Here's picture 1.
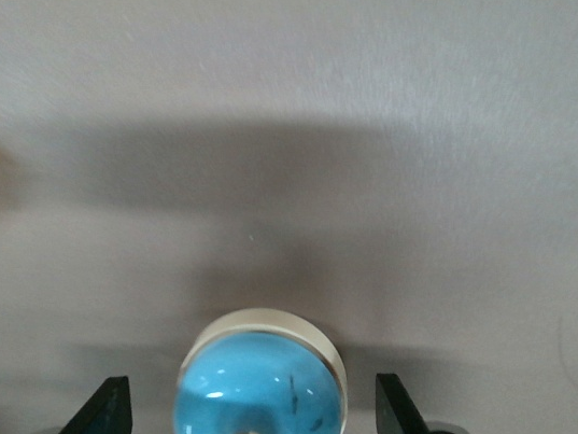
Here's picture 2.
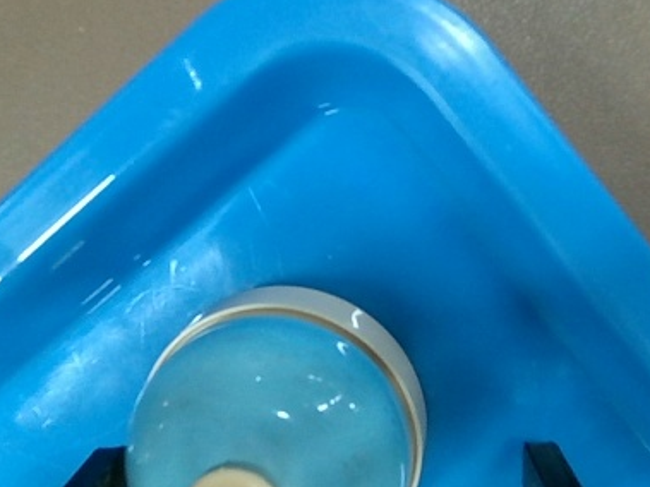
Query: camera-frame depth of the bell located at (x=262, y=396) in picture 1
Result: 12.7 cm
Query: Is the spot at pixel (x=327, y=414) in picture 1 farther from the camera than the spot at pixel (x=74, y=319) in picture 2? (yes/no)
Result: no
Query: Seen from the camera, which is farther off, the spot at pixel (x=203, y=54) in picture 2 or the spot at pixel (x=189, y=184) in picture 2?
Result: the spot at pixel (x=189, y=184) in picture 2
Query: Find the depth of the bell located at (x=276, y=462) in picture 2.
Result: 12.1 cm
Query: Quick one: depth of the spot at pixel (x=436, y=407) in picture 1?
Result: 15.6 cm
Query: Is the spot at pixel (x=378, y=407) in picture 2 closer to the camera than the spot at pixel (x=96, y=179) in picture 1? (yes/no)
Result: yes
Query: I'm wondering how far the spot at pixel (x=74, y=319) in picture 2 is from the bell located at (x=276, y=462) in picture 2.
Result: 6.7 cm
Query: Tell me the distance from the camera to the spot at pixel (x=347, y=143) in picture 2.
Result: 14.5 cm
